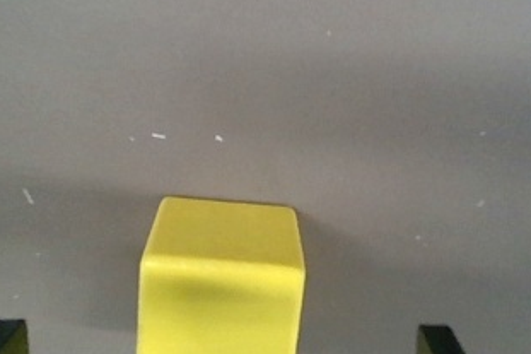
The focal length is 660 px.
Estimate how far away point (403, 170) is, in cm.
24.3
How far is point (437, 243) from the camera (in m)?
0.250
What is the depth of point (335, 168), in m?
0.242
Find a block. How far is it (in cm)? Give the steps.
Position in the image: (219, 303)
Edges: (138, 296), (302, 308)
Size in pixels = √((302 − 138)² + (308 − 296)²) = 164 px
Actual size ≈ 5.0 cm
Distance = focal length × actual size / size in pixels = 660 × 5.0 / 164 = 20.1 cm
